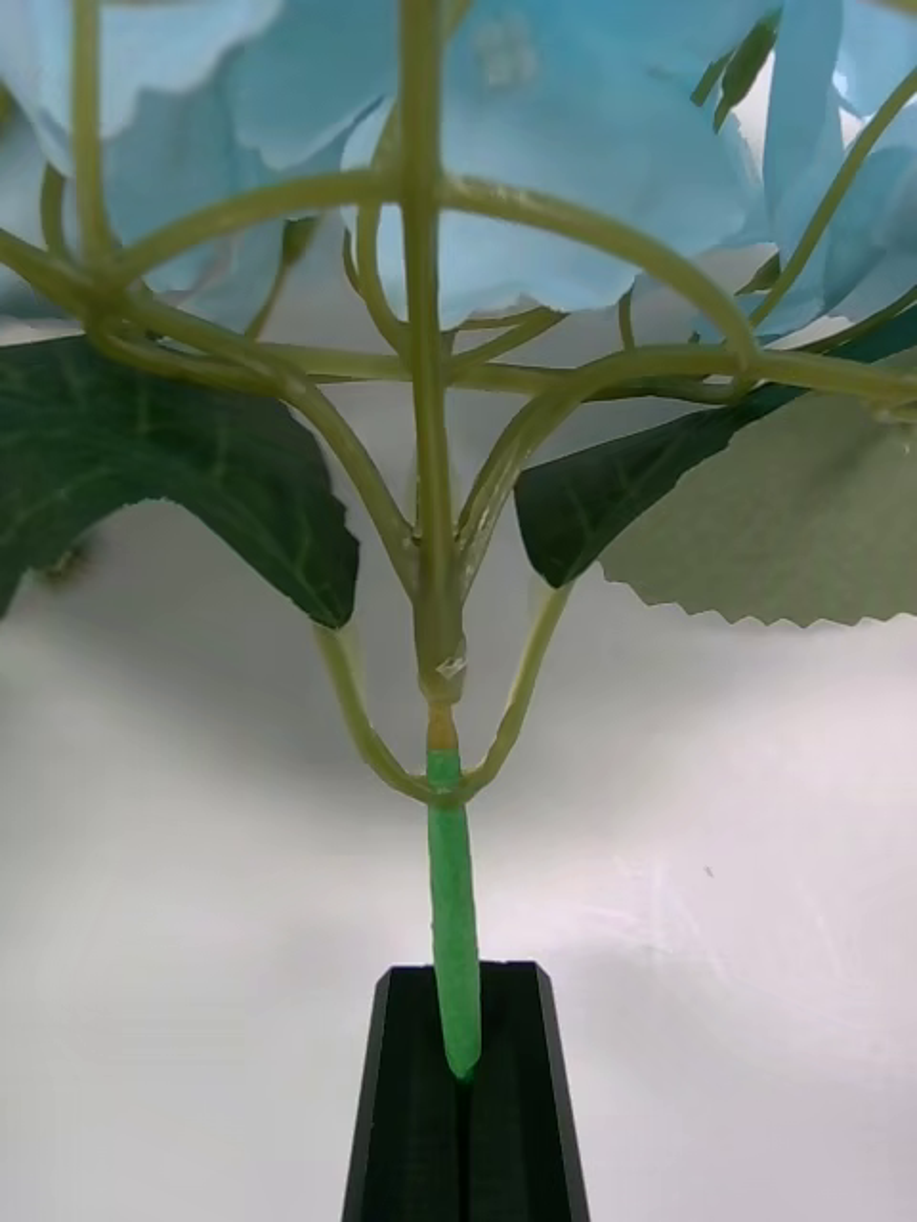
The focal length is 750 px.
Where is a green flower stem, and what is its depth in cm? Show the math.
Pixel: (371, 749)
Endpoints: (316, 637), (410, 796)
Size in the image = sqrt((410 - 316)^2 + (796 - 637)^2) = 185 px
Real size ≈ 3.4 cm
Depth = focal length * real size / size in the image = 750 * 3.4 / 185 = 13.8 cm
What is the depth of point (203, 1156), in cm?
15.1
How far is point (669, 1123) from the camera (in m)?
0.143
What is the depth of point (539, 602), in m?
0.133
